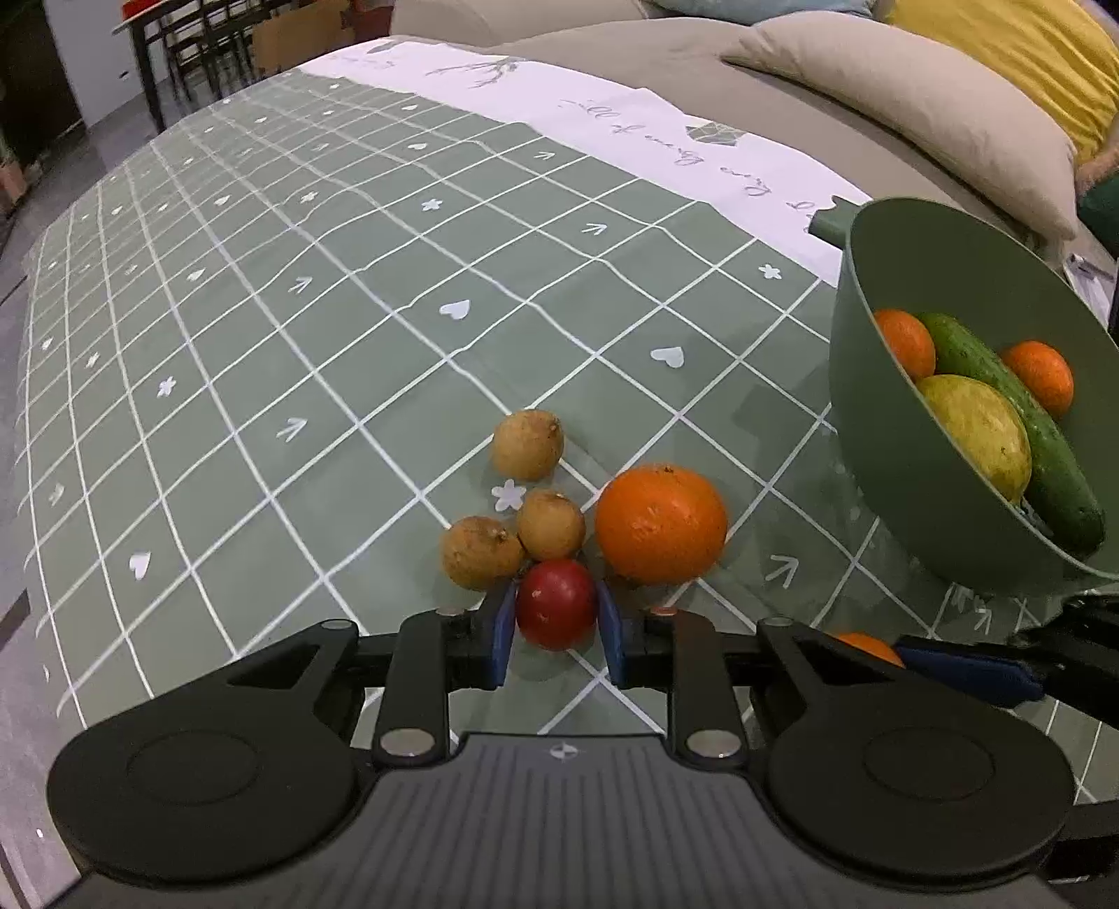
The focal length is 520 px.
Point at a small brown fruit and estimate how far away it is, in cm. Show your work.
Position in the image: (480, 554)
Edge pixels: (443, 569), (513, 534)
Size in the image = sqrt((513 - 443)^2 + (569 - 534)^2) = 78 px
Actual size: about 2.6 cm
Depth = focal length * actual size / size in the image = 520 * 2.6 / 78 = 17.3 cm
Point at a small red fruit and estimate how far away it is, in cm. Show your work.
Position in the image: (557, 598)
Edge pixels: (556, 559), (556, 650)
Size in the image = 650 - 559 = 91 px
Actual size: about 2.8 cm
Depth = focal length * actual size / size in the image = 520 * 2.8 / 91 = 16.0 cm
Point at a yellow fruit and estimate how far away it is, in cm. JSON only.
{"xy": [985, 424], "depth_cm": 14.5}
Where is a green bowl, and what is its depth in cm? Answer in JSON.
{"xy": [910, 254], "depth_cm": 20.1}
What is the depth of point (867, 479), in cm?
17.1
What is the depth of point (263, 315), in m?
0.25
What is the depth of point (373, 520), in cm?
19.1
